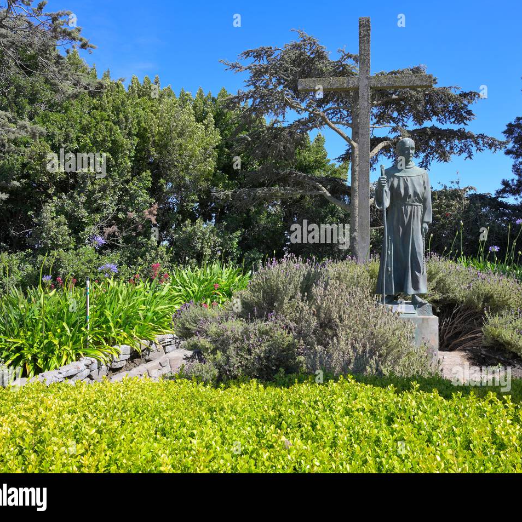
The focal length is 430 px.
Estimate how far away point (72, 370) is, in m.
5.145
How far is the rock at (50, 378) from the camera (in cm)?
488.5
